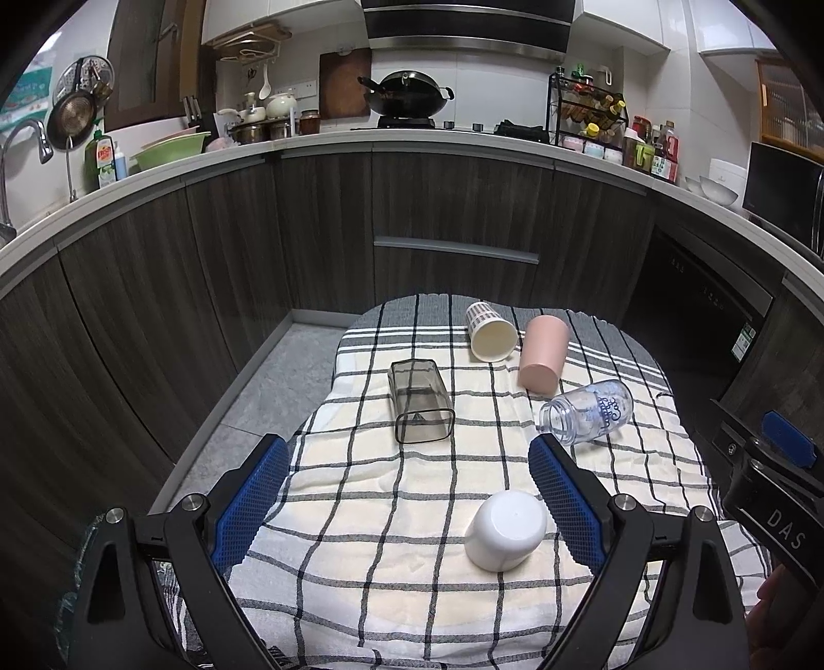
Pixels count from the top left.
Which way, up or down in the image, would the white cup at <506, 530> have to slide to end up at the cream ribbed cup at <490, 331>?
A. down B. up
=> B
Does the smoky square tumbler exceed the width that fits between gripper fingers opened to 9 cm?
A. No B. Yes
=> A
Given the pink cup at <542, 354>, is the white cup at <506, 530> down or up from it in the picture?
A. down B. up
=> A
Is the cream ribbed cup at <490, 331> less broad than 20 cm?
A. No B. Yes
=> B
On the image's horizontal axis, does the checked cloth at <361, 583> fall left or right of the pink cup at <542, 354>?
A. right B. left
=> B
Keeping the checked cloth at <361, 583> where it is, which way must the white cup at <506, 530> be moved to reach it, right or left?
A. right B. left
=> B
